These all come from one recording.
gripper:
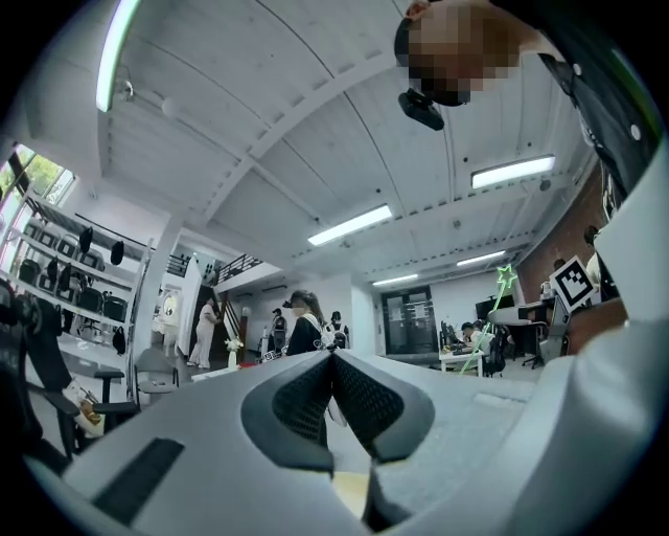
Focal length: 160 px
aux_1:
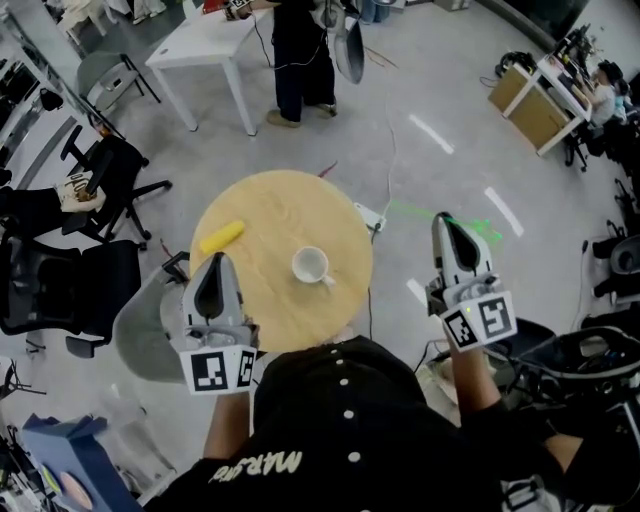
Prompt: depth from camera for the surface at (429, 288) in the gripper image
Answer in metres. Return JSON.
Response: {"estimate_m": 5.38}

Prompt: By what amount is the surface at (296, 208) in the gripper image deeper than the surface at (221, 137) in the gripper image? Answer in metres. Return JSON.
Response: {"estimate_m": 1.16}

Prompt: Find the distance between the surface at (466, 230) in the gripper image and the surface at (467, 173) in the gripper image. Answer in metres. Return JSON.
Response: {"estimate_m": 1.63}

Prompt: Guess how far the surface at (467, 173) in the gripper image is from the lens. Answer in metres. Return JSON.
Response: {"estimate_m": 1.55}

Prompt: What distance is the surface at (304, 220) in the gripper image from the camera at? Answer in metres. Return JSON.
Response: {"estimate_m": 2.59}

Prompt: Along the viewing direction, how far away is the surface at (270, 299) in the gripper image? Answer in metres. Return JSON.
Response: {"estimate_m": 5.50}

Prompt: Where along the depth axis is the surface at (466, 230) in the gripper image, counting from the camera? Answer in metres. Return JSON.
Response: {"estimate_m": 2.73}

